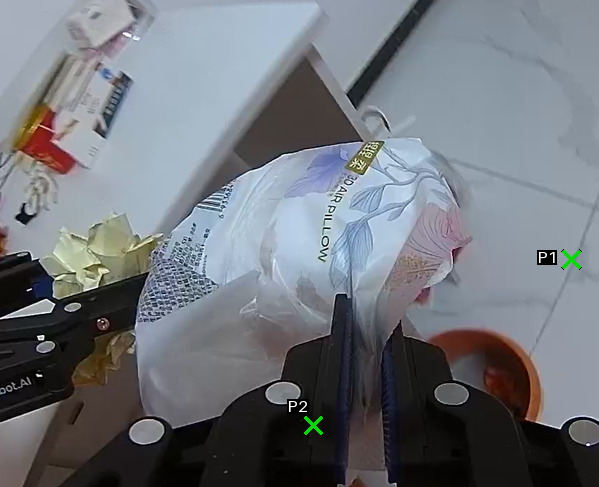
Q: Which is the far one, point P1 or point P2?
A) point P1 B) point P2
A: A) point P1
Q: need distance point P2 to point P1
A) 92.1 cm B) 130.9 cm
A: A) 92.1 cm
